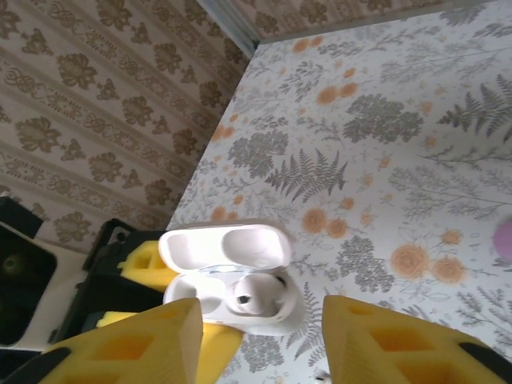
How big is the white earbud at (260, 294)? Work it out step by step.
True span ≈ 2.2 cm
Edges: (228, 289), (283, 298)
Span in pixels = √((283 - 228)² + (298 - 289)²) = 56 px
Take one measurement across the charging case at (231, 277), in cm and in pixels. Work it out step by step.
True span ≈ 4.0 cm
Edges: (229, 225), (234, 327)
Span in pixels = √((234 - 229)² + (327 - 225)²) = 102 px
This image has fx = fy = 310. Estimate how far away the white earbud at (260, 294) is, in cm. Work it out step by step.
Depth = focal length · true span / span in pixels = 310 · 2.2 / 56 = 12.2 cm
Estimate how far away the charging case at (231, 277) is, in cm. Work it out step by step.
Depth = focal length · true span / span in pixels = 310 · 4.0 / 102 = 12.2 cm
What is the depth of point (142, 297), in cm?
17.1
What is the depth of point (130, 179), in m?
0.707
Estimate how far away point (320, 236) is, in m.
0.460
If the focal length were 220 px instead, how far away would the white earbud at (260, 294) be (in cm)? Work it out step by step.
Depth = focal length · true span / span in pixels = 220 · 2.2 / 56 = 8.6 cm
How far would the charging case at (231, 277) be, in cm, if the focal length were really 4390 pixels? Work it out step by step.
Depth = focal length · true span / span in pixels = 4390 · 4.0 / 102 = 172.2 cm
